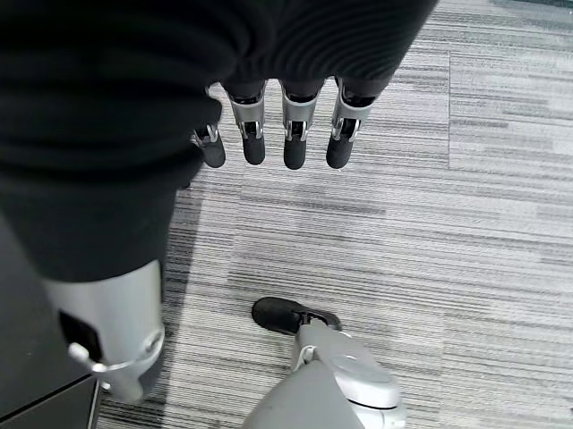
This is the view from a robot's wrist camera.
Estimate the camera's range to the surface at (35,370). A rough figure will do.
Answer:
Roughly 26 centimeters.
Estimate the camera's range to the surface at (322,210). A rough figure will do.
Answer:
Roughly 60 centimeters.
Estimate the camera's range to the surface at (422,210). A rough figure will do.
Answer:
Roughly 58 centimeters.
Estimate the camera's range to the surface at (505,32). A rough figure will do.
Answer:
Roughly 64 centimeters.
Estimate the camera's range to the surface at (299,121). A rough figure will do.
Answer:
Roughly 16 centimeters.
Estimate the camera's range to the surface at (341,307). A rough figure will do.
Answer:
Roughly 56 centimeters.
